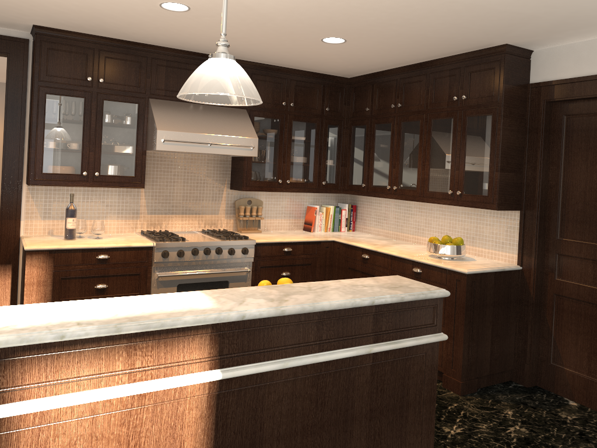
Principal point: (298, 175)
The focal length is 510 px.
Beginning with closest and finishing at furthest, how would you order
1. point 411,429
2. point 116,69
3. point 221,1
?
point 411,429 < point 221,1 < point 116,69

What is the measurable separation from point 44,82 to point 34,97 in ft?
0.46

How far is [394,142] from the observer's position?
4.91 m

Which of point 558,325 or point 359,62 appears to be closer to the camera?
point 558,325

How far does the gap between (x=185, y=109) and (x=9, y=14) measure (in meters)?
1.50

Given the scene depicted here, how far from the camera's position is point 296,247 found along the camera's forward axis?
4.95 m

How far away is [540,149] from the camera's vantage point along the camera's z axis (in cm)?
393

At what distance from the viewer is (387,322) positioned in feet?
6.66

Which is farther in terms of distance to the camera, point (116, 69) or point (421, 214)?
point (421, 214)

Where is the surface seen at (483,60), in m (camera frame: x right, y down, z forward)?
(1.46, -0.90, 4.05)

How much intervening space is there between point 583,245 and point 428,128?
154cm

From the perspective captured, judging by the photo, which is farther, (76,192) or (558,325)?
(76,192)

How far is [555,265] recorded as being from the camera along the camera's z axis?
3.88m

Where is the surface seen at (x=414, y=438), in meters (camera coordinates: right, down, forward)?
(0.48, 1.09, 2.12)

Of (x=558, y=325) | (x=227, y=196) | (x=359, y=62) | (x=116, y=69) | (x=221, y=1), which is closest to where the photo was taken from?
(x=221, y=1)

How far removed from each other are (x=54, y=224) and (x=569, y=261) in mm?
4140

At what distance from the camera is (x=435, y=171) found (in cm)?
445

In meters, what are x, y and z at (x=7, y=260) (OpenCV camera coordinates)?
(-2.40, 0.70, 4.23)

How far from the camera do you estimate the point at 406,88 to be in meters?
4.82

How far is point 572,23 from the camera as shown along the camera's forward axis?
10.8ft

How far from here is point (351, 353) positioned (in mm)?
1909

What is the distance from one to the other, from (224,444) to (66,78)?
11.1 ft

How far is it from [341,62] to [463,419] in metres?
3.09
